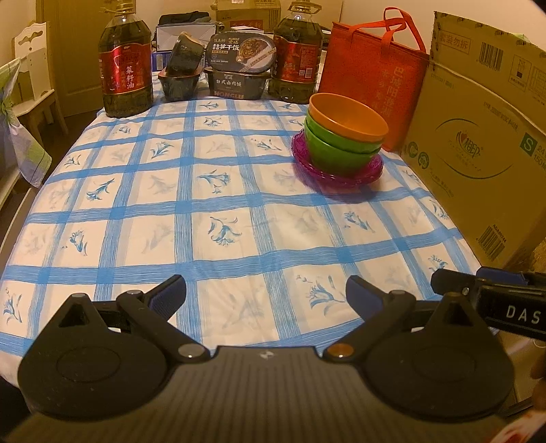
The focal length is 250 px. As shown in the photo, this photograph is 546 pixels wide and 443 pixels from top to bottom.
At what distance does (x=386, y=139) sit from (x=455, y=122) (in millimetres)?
220

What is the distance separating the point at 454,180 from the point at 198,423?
56.0 cm

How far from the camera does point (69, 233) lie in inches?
12.24

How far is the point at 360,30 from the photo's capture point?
1.670 ft

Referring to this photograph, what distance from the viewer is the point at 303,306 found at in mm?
286

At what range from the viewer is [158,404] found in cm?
3.9

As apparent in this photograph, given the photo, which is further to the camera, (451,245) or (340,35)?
(340,35)

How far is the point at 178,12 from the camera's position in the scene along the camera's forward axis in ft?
4.186

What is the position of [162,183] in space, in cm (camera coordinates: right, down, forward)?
(-17.8, -5.5, 41.2)

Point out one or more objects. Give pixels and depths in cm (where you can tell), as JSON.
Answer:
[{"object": "orange bowl", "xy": [350, 118], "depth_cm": 46.0}, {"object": "chair", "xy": [41, 74]}, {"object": "blue-checked tablecloth", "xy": [222, 204], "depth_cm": 38.9}, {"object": "large cardboard box", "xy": [485, 136]}, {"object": "red bag", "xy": [372, 85], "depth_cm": 55.5}]

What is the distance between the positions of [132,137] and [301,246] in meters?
0.456

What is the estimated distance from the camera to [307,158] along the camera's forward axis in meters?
0.454

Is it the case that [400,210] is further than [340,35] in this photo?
No

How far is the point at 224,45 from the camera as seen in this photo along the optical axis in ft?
2.032

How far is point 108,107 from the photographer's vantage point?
0.575m

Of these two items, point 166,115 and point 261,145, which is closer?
point 261,145

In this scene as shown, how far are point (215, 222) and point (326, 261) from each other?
6.57 inches

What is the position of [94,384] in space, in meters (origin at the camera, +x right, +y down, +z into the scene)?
(-0.040, 0.040, 0.039)
